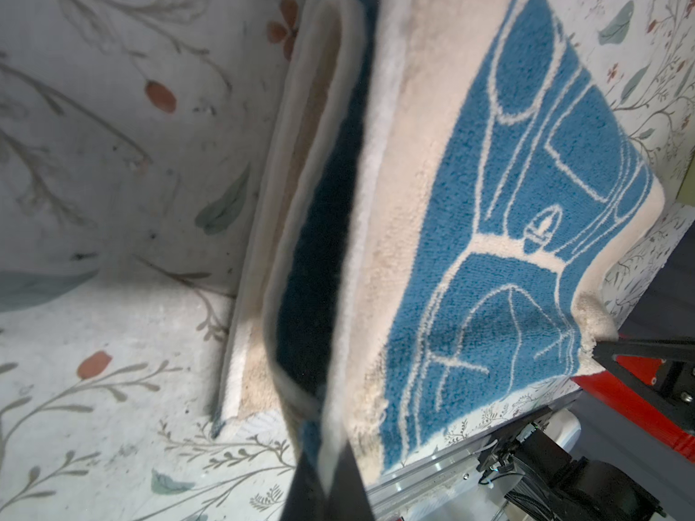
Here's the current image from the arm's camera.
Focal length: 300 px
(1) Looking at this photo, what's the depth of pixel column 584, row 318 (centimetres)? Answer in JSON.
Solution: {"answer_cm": 28.8}
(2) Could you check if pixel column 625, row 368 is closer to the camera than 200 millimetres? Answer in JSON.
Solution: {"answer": false}
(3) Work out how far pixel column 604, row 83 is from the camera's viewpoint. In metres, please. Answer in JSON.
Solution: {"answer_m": 0.204}
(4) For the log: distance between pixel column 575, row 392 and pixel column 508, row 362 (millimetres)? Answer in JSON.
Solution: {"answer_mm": 604}
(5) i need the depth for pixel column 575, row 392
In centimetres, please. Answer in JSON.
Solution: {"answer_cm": 64.9}
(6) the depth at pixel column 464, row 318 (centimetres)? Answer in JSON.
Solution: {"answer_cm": 16.5}
